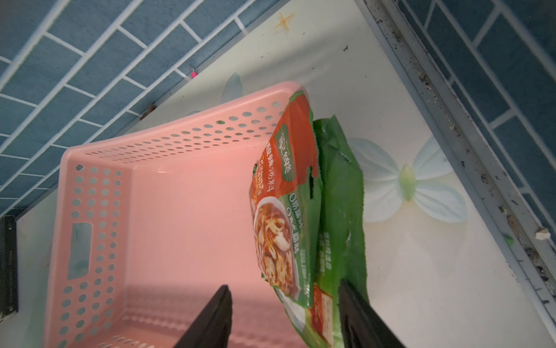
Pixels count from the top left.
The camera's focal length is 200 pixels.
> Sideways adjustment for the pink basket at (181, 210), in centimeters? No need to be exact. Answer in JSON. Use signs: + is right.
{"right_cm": -15}
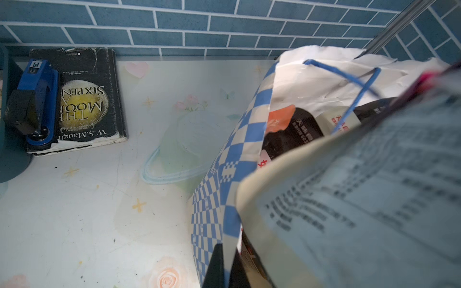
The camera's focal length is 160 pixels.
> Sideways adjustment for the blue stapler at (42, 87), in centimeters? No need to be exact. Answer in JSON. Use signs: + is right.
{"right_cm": -31}
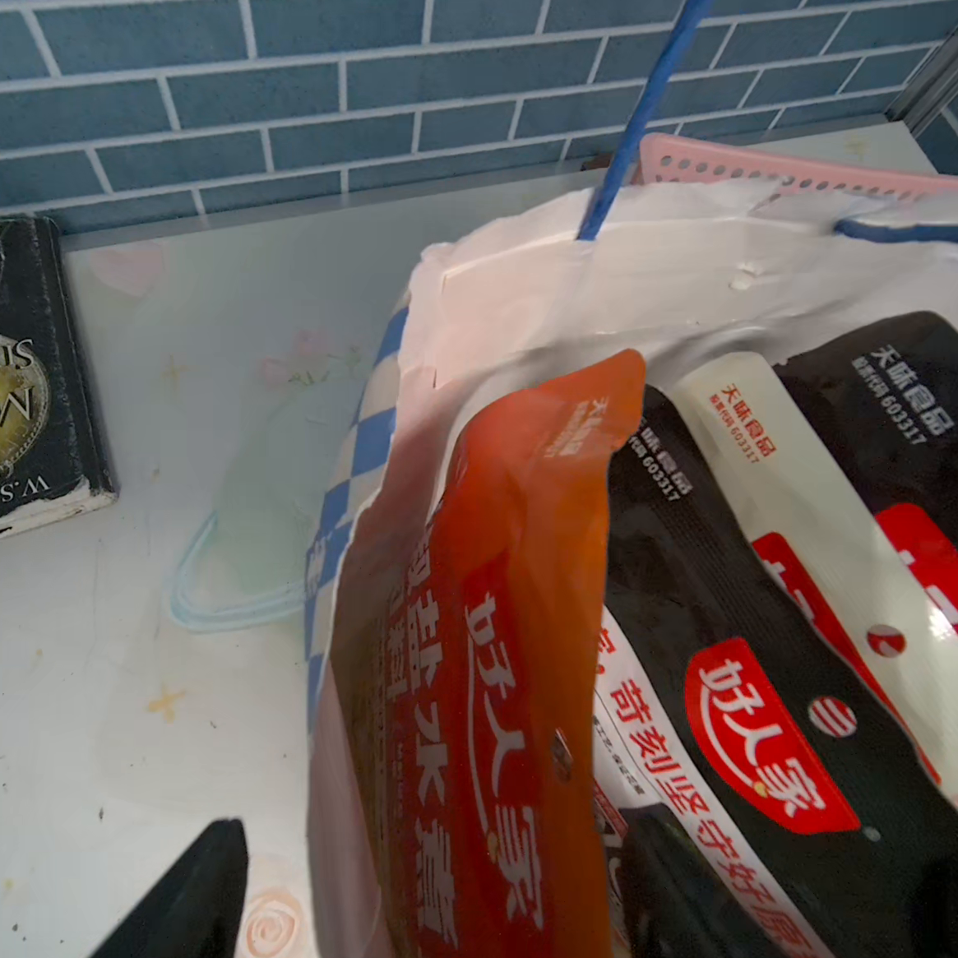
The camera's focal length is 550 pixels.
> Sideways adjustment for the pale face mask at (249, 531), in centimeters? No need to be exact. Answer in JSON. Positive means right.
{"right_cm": -12}
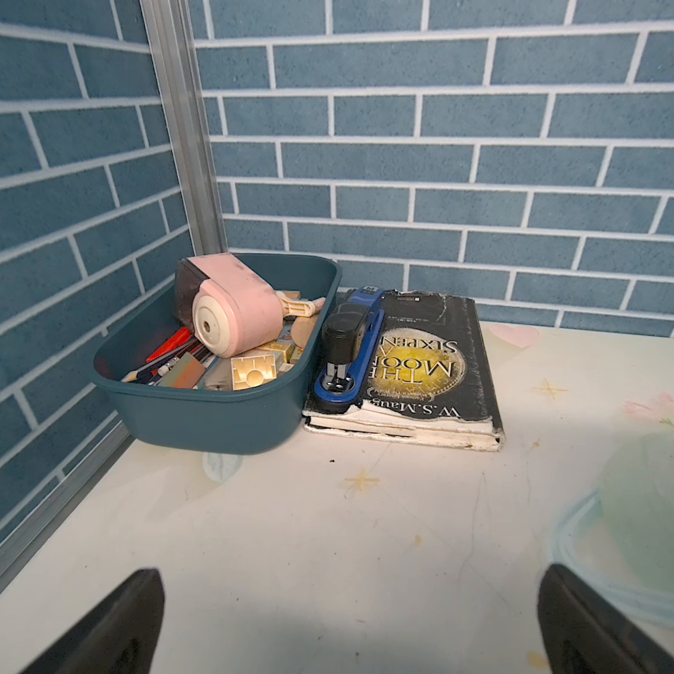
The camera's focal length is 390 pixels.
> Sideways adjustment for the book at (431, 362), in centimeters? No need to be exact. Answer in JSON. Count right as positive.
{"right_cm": 7}
